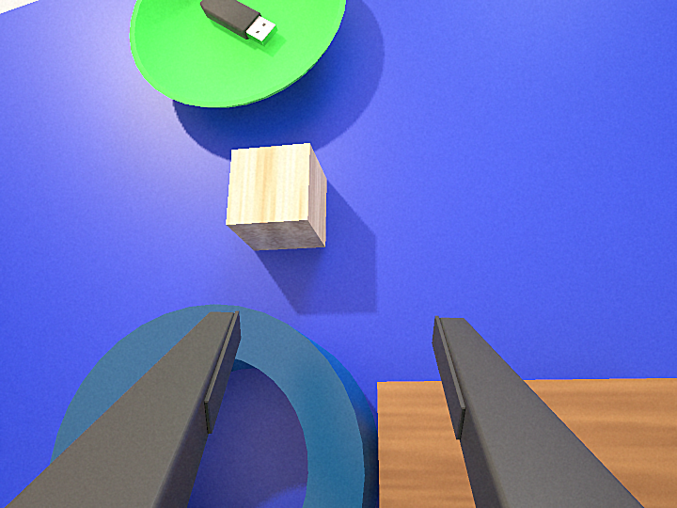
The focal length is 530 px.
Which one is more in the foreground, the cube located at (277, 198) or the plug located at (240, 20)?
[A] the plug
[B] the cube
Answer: [B]
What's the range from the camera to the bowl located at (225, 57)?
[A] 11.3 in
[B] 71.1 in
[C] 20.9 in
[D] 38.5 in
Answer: [A]
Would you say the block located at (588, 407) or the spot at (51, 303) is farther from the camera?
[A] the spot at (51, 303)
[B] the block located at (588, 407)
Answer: [A]
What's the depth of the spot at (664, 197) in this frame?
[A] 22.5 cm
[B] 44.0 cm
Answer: [A]
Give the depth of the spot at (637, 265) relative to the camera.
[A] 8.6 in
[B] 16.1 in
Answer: [A]
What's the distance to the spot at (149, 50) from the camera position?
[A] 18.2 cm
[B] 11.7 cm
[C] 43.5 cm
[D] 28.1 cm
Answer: [D]
